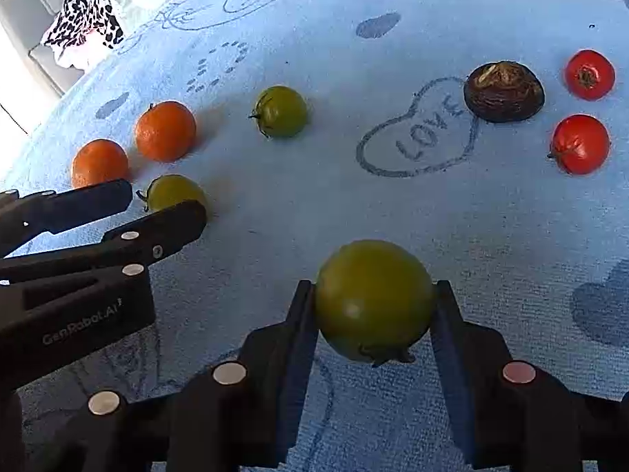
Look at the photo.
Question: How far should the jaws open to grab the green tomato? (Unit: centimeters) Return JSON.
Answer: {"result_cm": 3.0}

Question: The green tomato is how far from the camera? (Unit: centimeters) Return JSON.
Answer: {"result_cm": 10.2}

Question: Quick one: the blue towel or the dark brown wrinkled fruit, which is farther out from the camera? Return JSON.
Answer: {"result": "blue towel"}

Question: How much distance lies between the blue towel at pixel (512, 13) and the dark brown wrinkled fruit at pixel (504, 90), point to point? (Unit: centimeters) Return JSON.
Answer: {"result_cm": 12.4}

